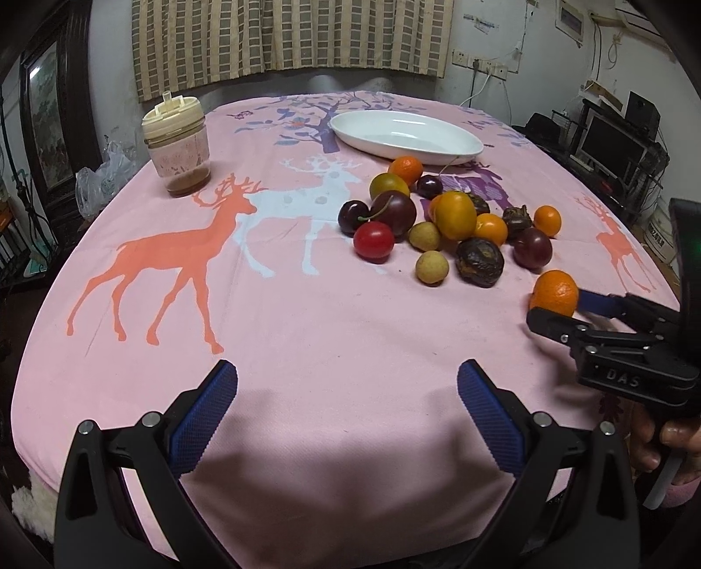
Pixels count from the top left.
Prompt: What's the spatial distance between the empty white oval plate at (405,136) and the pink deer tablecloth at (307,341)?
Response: 42.7 cm

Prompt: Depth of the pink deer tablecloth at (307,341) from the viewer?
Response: 16.2 cm

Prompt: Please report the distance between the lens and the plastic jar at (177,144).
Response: 23.0 cm

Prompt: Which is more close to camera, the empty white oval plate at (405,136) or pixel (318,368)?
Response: pixel (318,368)

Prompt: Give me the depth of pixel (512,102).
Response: 101.2 cm

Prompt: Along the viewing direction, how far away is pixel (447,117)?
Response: 59.9 cm

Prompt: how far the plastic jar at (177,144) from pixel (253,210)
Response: 13.3 cm

